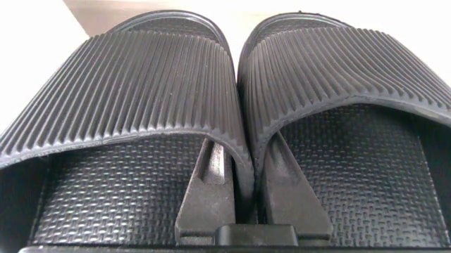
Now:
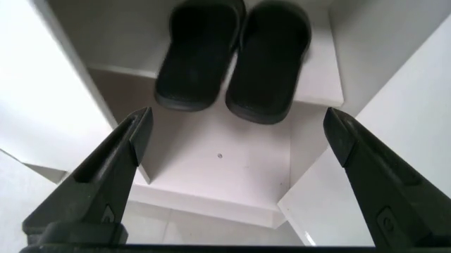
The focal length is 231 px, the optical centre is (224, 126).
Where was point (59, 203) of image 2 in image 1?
on the gripper
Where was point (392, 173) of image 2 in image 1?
on the gripper
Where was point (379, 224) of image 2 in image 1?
on the gripper
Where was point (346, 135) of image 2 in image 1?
on the gripper
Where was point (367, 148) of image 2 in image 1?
on the gripper
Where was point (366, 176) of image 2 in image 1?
on the gripper
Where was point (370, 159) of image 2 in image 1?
on the gripper
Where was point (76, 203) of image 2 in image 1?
on the gripper
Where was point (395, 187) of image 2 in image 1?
on the gripper
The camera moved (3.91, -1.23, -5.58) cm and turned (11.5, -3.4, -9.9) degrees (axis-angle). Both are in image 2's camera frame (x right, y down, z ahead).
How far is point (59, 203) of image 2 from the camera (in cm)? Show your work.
Same point in image 1: it moves with the camera, so can't triangulate
Depth by eye ≈ 6.7 cm
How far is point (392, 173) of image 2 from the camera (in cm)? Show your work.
Same point in image 1: it moves with the camera, so can't triangulate
Depth by eye ≈ 7.9 cm
